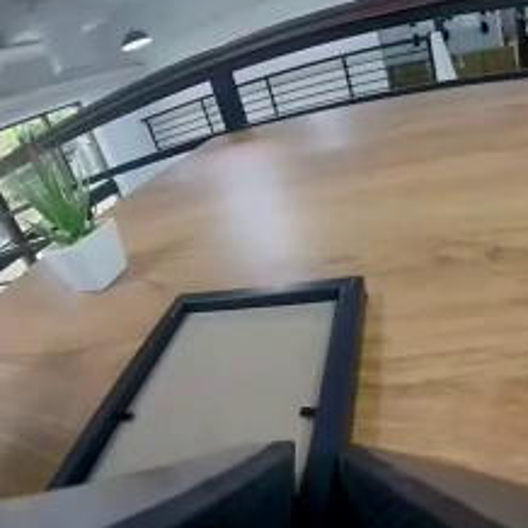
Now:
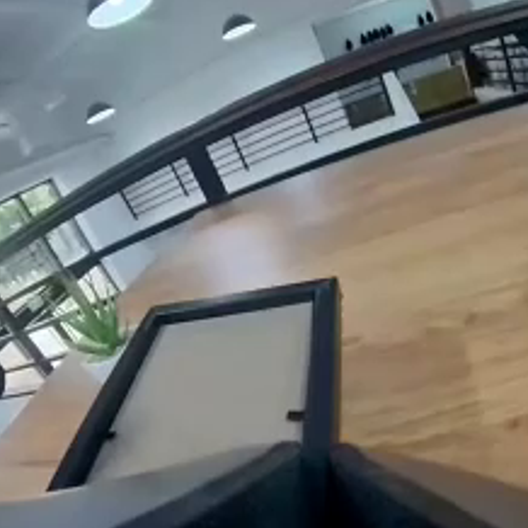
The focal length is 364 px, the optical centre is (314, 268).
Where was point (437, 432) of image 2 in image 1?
[435, 377]
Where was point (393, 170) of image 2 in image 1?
[426, 113]
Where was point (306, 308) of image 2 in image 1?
moved
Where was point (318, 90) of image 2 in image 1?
[357, 26]
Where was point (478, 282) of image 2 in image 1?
[510, 218]
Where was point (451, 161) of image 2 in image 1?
[492, 110]
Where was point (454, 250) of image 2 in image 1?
[484, 186]
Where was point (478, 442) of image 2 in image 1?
[490, 397]
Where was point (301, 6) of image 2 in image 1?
out of view
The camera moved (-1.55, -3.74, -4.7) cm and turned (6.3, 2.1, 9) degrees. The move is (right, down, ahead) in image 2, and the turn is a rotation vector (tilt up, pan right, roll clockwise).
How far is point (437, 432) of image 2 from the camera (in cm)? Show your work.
Same point in image 1: (435, 377)
Lens distortion: too large to triangulate
Depth by eye: about 18.0 cm
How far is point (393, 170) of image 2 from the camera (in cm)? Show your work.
Same point in image 1: (426, 113)
Lens distortion: too large to triangulate
Depth by eye: about 60.8 cm
